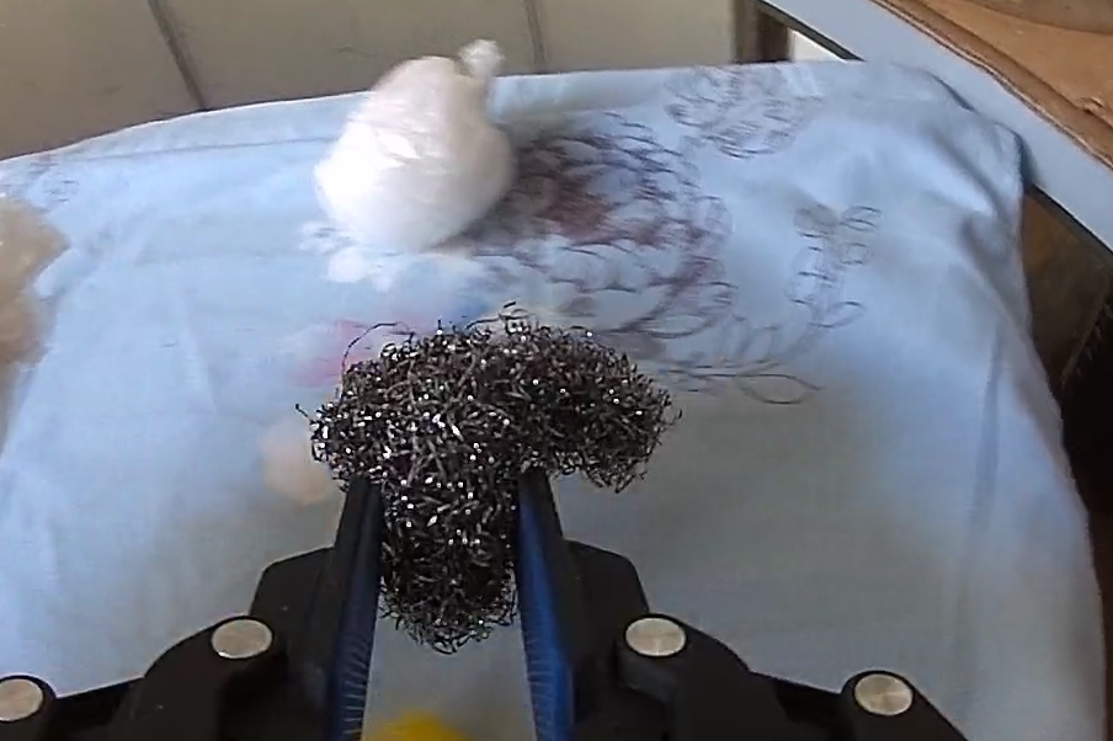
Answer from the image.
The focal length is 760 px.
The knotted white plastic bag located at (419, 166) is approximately 67 millimetres in width.
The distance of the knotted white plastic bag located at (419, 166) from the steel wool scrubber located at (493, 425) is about 130 millimetres.
